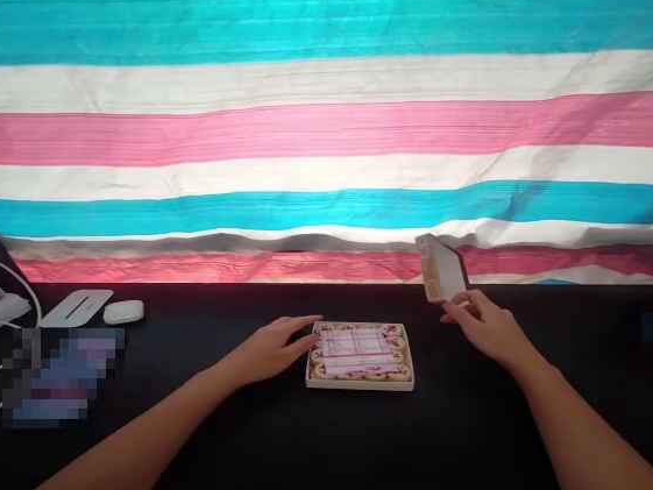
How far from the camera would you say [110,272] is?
60.6 centimetres

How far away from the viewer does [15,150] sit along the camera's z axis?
1.511 ft

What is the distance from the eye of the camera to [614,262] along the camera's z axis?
0.613 m

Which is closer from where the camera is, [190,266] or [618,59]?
[618,59]

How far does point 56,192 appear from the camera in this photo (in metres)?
0.496

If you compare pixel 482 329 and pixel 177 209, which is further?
pixel 177 209

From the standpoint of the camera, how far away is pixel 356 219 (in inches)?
21.04

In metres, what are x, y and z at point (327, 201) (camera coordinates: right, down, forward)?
(0.001, -0.076, 0.514)

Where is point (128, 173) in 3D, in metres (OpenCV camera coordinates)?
(-0.243, -0.114, 0.472)

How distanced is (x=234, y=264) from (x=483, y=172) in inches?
15.68

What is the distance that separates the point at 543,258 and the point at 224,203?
0.499 metres

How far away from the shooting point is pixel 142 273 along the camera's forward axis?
61.2cm

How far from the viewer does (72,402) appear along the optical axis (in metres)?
0.377

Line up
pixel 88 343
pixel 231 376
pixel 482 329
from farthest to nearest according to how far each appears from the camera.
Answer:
pixel 88 343 → pixel 482 329 → pixel 231 376

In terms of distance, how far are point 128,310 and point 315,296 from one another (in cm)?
31.4

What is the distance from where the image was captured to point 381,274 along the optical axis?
0.603 m

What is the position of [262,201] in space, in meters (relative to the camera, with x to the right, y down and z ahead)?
(-0.087, -0.077, 0.515)

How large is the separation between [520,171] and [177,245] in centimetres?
49.8

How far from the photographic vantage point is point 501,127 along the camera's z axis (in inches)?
17.67

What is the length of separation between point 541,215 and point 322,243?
0.312m

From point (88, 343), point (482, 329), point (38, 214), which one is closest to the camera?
point (482, 329)

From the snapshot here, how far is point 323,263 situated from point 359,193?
6.38 inches

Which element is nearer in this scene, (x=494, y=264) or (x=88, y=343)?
(x=88, y=343)
